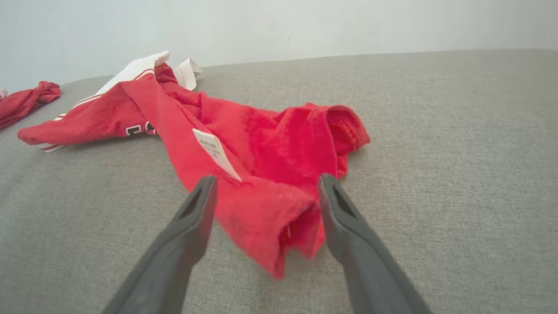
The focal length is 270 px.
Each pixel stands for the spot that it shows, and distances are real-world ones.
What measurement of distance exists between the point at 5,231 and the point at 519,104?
508 millimetres

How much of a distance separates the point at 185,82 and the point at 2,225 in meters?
0.258

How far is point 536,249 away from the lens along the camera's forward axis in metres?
0.147

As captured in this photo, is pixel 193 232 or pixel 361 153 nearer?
pixel 193 232

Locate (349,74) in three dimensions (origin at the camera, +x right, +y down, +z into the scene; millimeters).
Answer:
(93, -107, 352)

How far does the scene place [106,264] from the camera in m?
0.187

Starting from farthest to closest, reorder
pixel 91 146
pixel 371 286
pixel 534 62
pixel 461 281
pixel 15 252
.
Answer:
pixel 534 62, pixel 91 146, pixel 15 252, pixel 461 281, pixel 371 286

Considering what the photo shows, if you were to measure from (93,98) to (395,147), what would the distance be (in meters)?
0.331

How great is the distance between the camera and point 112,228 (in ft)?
0.691

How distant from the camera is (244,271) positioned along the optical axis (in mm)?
165

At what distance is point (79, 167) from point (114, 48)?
59.0 cm

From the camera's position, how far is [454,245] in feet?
0.516

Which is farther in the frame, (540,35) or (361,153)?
(540,35)

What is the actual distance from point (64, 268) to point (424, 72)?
16.42 inches

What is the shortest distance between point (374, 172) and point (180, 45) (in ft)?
2.091

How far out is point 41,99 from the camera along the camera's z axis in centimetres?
45.9

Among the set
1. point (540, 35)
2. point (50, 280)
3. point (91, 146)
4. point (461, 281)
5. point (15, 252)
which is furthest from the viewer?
point (540, 35)

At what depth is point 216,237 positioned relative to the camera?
0.607 feet

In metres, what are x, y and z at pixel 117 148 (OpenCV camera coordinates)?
(-0.177, -0.009, 0.288)

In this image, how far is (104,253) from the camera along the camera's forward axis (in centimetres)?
19.4

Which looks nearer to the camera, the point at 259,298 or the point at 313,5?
the point at 259,298

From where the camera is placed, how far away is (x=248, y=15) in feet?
1.962

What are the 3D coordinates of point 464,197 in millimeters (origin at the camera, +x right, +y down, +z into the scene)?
(129, 28, 180)
